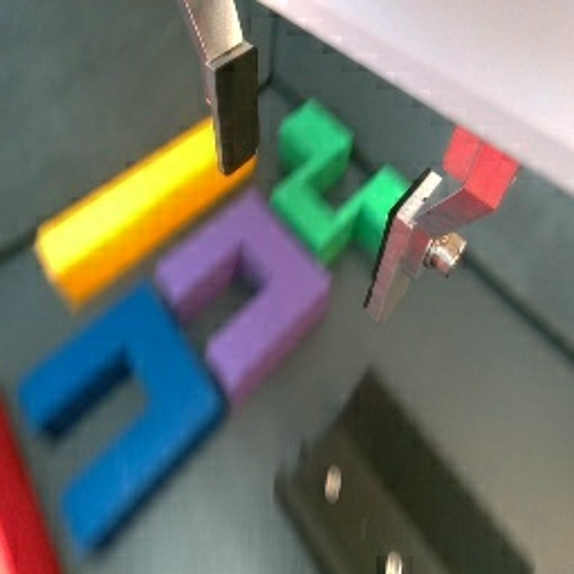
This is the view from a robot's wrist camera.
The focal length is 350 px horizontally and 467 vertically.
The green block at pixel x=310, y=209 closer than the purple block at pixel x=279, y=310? No
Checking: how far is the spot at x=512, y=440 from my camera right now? Estimated at 25.5 cm.
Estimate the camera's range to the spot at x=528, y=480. That's 24.3 cm.
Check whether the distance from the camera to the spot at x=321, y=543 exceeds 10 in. No
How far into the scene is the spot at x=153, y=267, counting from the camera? About 31.3 cm.
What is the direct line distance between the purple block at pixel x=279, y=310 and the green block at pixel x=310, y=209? About 8.2 cm, straight-line.
